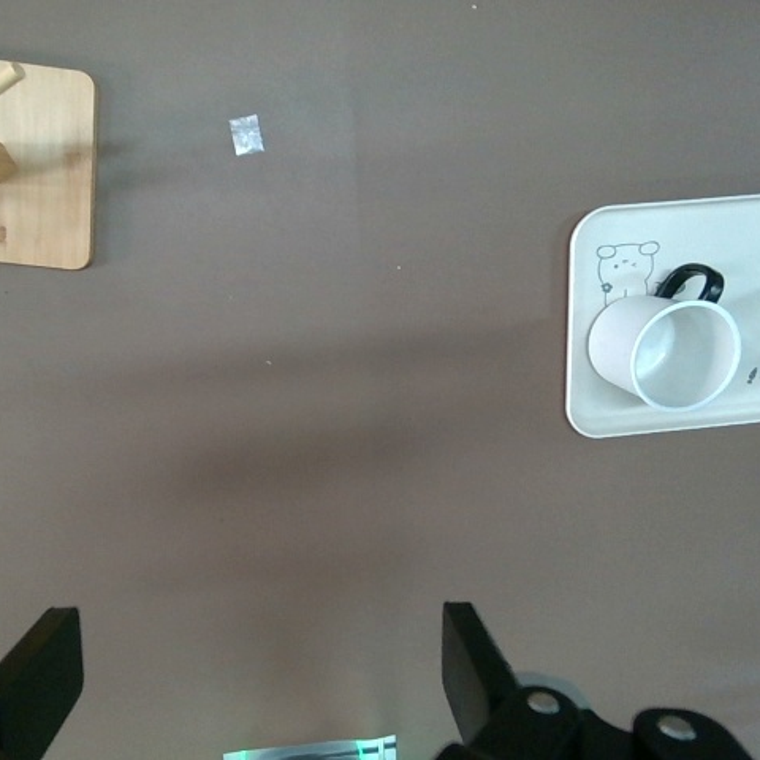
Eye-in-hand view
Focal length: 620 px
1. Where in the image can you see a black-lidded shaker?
Black-lidded shaker not visible.
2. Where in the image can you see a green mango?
Green mango not visible.
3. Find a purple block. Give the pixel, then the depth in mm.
No purple block visible.
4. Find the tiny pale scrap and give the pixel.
x=247, y=138
